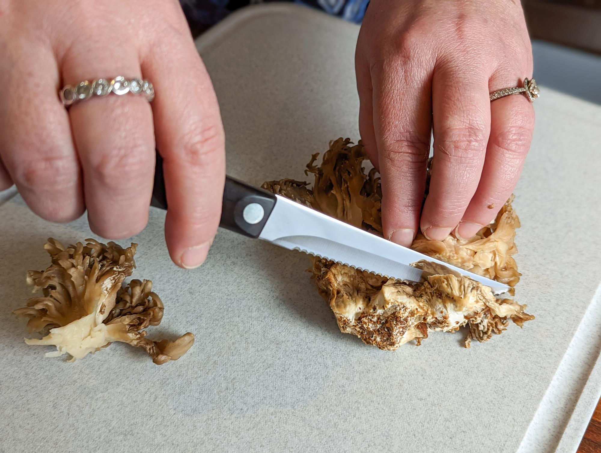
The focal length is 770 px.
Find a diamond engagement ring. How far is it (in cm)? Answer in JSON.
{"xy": [106, 89], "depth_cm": 17.4}
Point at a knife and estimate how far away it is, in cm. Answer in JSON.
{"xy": [313, 232], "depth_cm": 22.9}
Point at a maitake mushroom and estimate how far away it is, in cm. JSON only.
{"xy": [395, 297], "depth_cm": 23.9}
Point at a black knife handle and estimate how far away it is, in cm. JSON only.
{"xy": [234, 205], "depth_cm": 21.6}
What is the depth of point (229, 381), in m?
0.243
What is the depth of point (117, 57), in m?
0.178
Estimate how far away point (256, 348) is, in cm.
25.1
